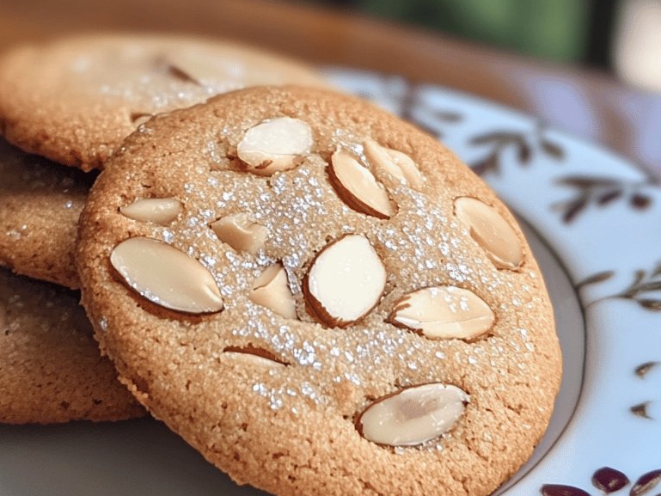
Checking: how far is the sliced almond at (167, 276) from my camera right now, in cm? 23.3 centimeters
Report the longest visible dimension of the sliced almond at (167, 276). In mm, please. 18 millimeters
